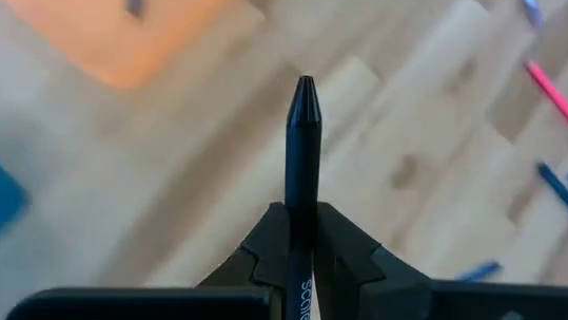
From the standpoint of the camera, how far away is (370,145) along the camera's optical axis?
31.9cm

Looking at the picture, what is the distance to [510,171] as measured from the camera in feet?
1.112

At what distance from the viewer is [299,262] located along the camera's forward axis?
95mm

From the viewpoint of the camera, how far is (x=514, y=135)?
0.347 metres

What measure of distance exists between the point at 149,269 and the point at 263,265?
0.236 m

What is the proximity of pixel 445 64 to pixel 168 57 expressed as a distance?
0.269 m

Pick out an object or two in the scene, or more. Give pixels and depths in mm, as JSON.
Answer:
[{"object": "dark pen", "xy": [300, 148], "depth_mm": 93}]

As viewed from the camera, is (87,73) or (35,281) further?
(87,73)

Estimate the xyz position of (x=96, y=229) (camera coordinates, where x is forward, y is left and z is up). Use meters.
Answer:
(0.266, 0.150, -0.056)

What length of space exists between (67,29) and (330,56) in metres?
0.236

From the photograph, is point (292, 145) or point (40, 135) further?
point (40, 135)

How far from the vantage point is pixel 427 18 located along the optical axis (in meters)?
0.354

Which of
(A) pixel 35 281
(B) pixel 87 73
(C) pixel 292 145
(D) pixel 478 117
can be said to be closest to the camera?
(C) pixel 292 145

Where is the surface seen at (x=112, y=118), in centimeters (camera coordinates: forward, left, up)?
(28.3, 14.6, 3.5)

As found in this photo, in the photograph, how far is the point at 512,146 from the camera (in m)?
0.344

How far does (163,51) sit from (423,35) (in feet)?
0.835

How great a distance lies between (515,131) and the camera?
348mm

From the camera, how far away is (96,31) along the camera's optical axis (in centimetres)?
29.3
